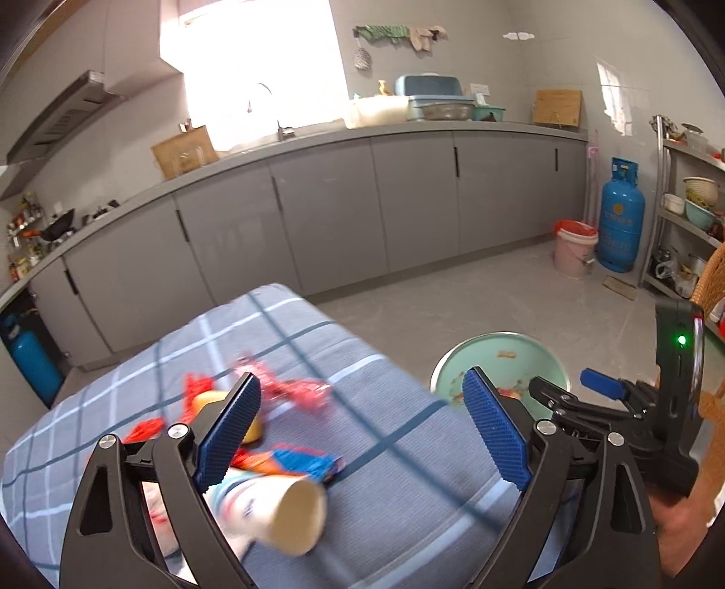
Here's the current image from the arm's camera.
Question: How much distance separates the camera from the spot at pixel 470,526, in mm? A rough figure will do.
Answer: 146 mm

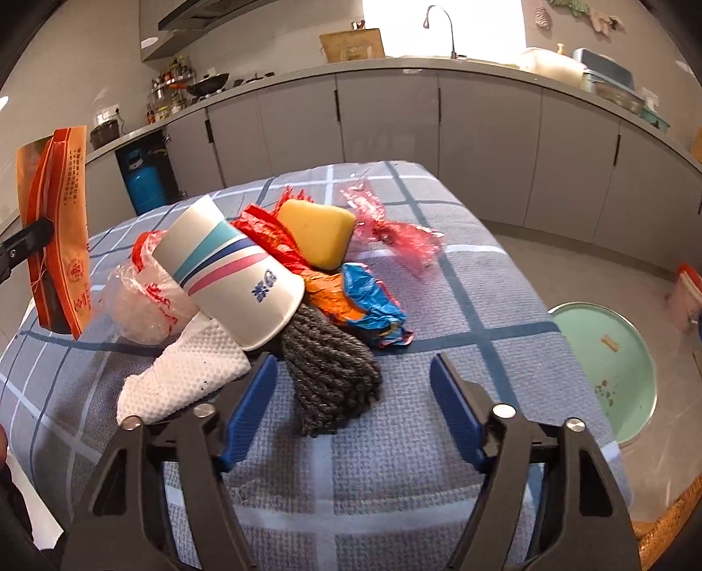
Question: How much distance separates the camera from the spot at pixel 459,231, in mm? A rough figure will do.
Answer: 263 mm

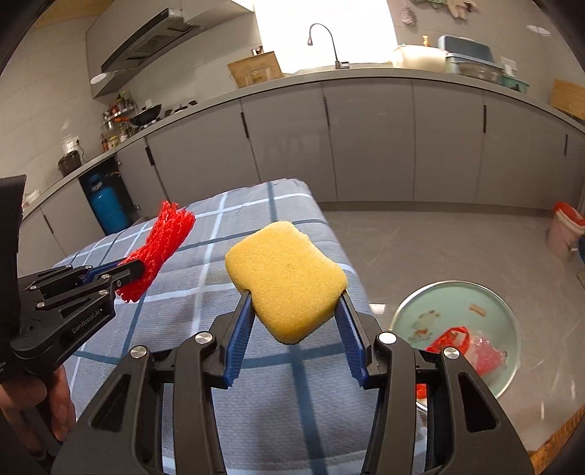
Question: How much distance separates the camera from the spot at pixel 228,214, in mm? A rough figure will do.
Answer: 416 mm

